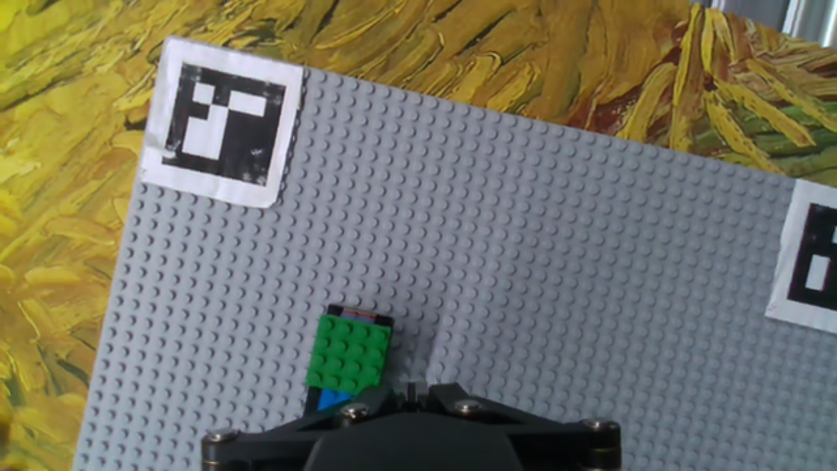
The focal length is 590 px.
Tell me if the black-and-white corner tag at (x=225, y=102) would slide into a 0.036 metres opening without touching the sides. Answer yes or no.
No.
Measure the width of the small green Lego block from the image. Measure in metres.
Approximately 0.033 metres.
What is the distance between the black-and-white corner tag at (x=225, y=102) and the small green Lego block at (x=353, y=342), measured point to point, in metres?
Approximately 0.130 metres.
